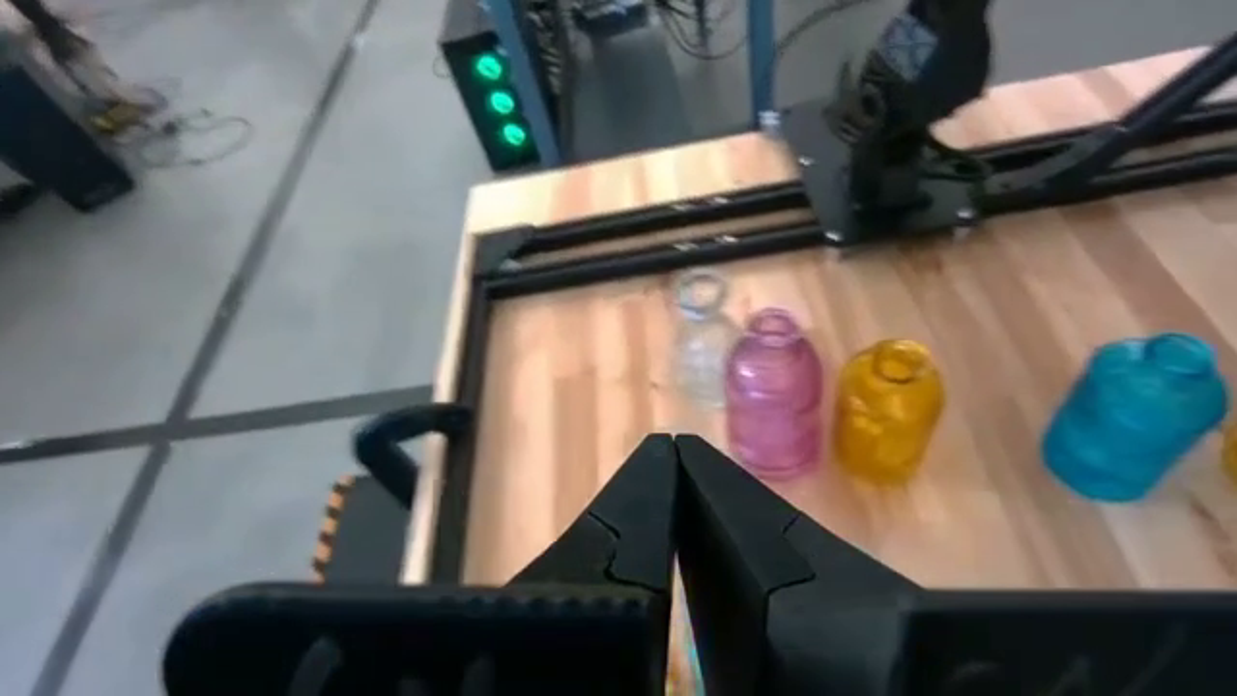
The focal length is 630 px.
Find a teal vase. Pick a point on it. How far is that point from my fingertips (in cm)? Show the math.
Where the fingertips would meet: pixel (680, 462), depth ≈ 11.0 cm
Teal vase: pixel (1135, 410), depth ≈ 32.4 cm
Forward = object depth - fingertip depth = 32.4 - 11.0 = 21.4 cm
Right of the fingertips ≈ 25.9 cm
Down from the fingertips ≈ 1.1 cm
Distance = sqrt(forward^2 + right^2 + down^2) = sqrt(21.4^2 + 25.9^2 + 1.1^2) = 33.6 cm
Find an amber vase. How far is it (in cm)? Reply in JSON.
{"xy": [890, 405], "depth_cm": 36.3}
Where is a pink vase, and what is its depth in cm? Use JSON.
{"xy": [776, 387], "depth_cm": 37.2}
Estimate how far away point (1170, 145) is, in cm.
53.1
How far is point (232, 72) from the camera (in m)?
3.423
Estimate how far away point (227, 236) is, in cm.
241.2
